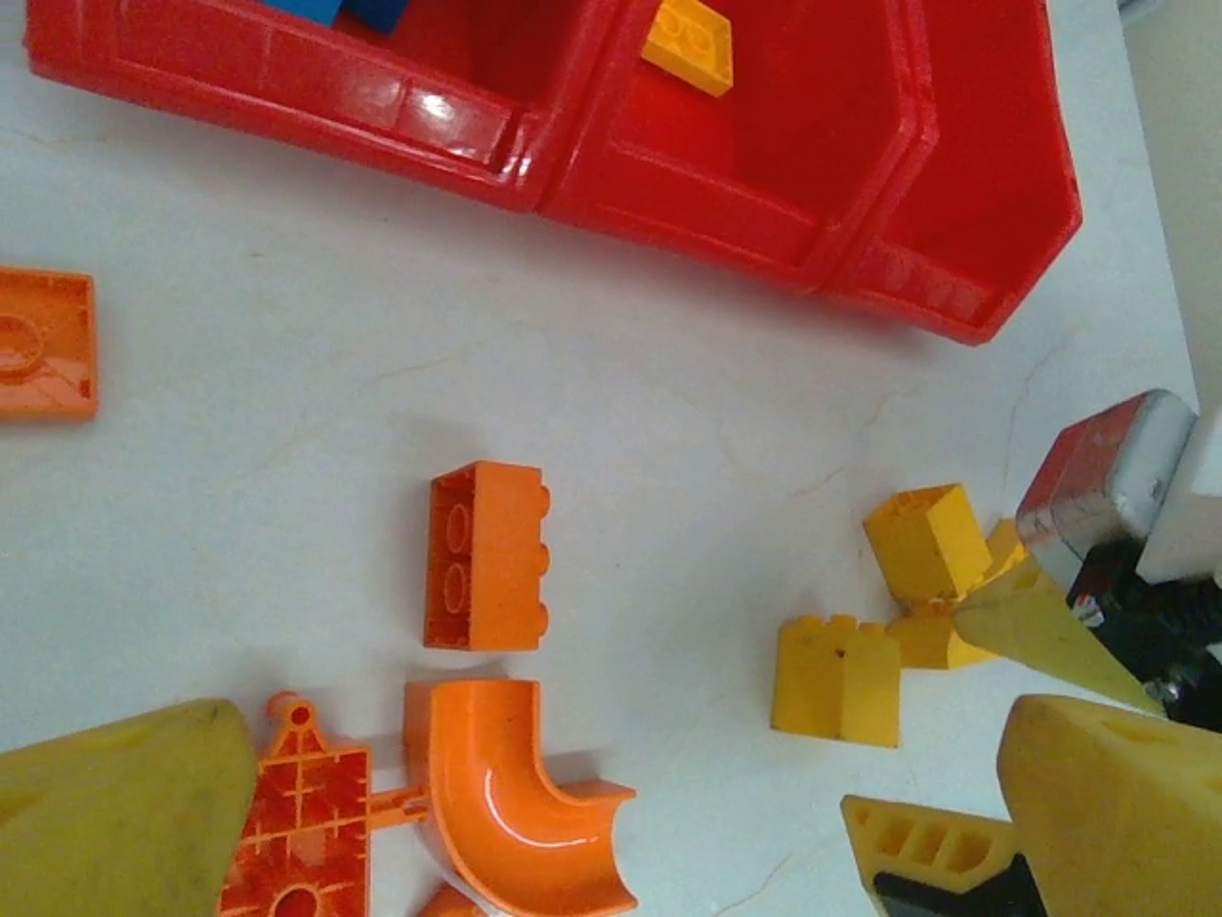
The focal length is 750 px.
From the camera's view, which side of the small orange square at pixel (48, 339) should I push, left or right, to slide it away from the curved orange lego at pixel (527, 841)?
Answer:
right
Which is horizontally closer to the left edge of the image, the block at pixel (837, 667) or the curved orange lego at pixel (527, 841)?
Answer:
the curved orange lego
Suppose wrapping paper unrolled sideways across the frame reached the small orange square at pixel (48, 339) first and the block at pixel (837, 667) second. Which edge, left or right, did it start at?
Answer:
left
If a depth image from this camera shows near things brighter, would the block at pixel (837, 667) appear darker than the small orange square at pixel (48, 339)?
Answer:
yes
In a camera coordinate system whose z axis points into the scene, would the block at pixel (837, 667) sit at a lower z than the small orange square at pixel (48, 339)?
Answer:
no
